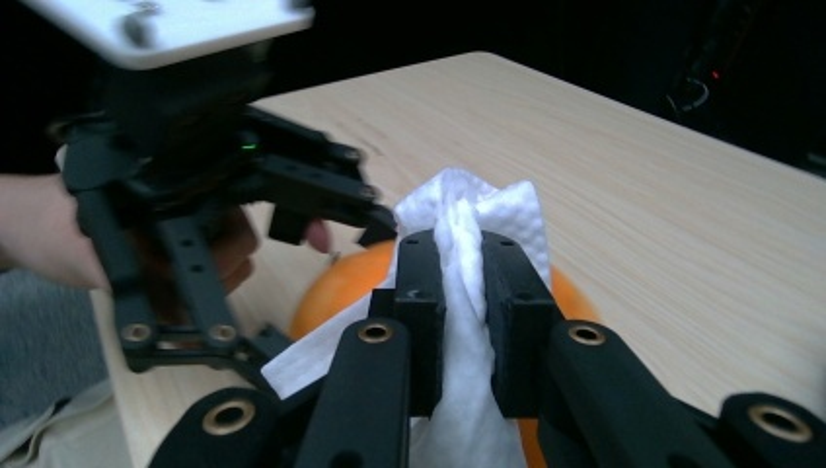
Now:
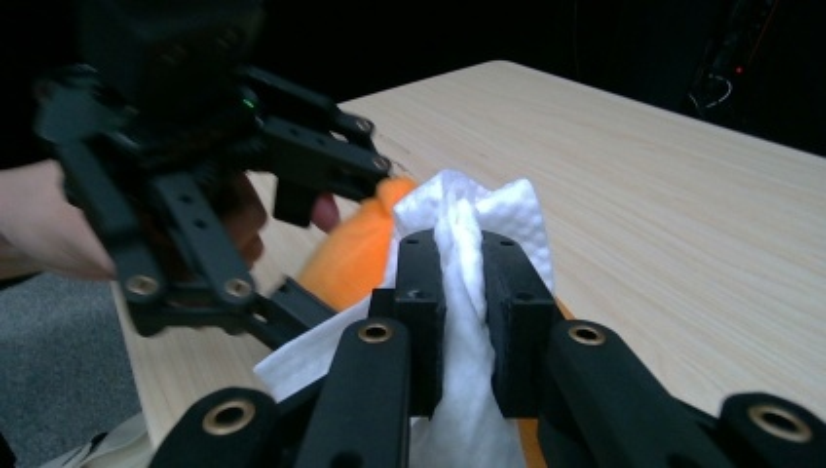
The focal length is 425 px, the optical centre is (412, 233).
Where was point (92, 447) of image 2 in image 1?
[55, 409]
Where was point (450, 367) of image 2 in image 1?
moved
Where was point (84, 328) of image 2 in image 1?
[52, 303]
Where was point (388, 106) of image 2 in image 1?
[367, 90]
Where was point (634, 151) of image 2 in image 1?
[602, 146]
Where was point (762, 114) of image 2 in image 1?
[735, 119]
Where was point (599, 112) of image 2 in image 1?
[573, 107]
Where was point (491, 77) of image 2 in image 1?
[473, 67]
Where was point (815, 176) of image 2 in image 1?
[765, 178]
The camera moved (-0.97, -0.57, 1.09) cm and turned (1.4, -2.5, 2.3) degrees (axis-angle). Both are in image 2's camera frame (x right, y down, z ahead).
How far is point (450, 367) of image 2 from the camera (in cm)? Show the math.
In image 1: it moved, so can't triangulate
Depth by eye: about 8.1 cm
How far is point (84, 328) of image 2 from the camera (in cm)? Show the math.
In image 1: (52, 303)
Lens distortion: small
Corrected for the turn = (52, 303) rotated by (-1.4, 2.5, -2.3) degrees = (84, 325)
Parallax in y = 325 - 328 = -3 px, too small to triangulate
Depth by eye: about 117.5 cm
